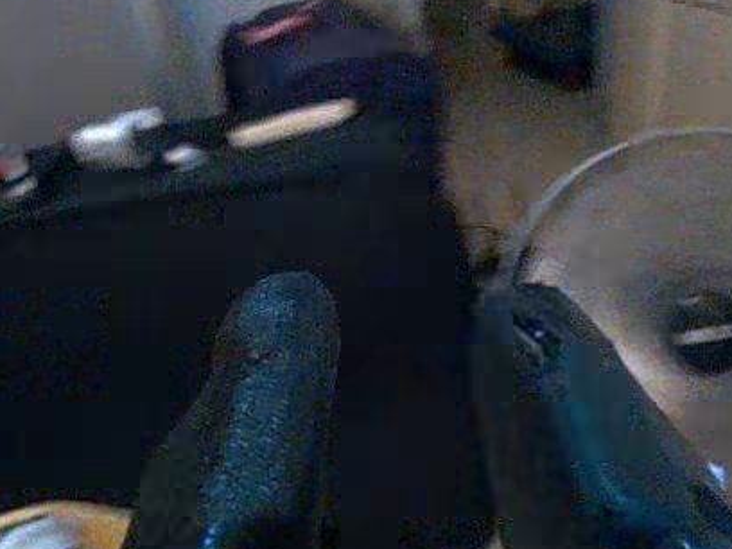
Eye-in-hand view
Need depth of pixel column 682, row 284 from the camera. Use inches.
approx. 31.1 in
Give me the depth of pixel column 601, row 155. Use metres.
approx. 0.802 m
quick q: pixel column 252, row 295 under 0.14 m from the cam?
yes
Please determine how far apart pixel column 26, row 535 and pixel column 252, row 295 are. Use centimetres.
approx. 34.7 cm
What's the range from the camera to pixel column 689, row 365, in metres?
approx. 0.783 m
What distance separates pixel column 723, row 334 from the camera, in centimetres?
approx. 77.4 cm
